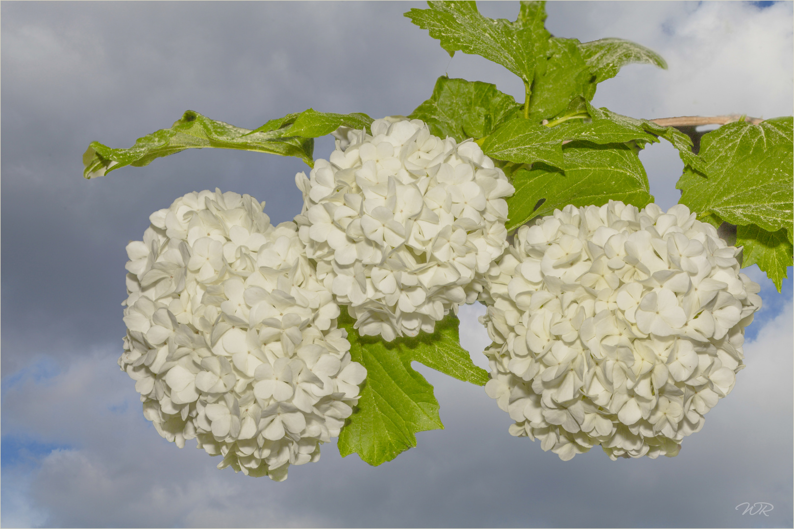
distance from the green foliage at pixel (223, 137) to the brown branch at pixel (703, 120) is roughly six inches
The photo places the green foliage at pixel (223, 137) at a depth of eight inches.
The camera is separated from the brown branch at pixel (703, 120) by nine inches.
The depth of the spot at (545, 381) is seven inches.
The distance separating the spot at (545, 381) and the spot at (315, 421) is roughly two inches.
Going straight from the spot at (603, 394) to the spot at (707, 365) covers one inch.
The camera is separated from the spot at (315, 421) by seven inches.
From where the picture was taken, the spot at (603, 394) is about seven inches away.
